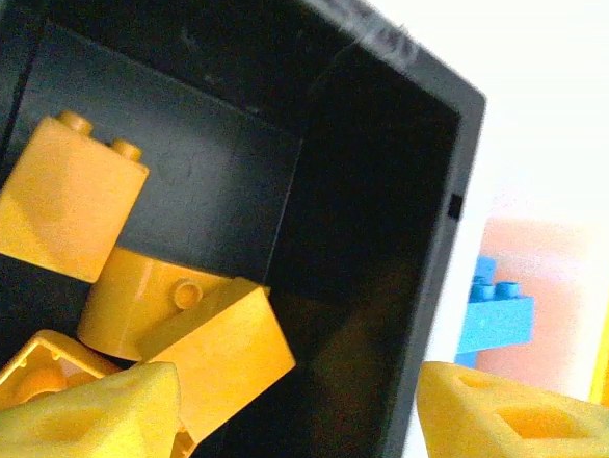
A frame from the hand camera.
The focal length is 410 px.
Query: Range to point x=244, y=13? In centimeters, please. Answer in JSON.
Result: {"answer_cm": 9.0}
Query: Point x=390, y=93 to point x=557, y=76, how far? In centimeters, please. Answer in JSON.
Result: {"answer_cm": 26.1}
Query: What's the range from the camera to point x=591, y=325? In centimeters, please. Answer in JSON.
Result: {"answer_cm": 18.3}
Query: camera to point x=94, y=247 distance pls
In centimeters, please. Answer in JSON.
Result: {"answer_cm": 11.6}
